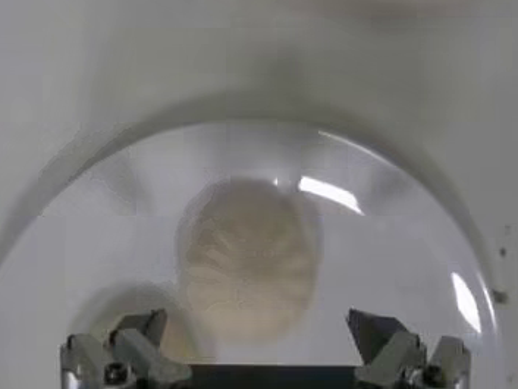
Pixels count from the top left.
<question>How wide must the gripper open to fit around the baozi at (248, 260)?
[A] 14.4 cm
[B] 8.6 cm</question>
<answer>[B] 8.6 cm</answer>
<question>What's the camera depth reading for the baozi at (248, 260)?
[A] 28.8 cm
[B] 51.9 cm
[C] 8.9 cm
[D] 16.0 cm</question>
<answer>[A] 28.8 cm</answer>
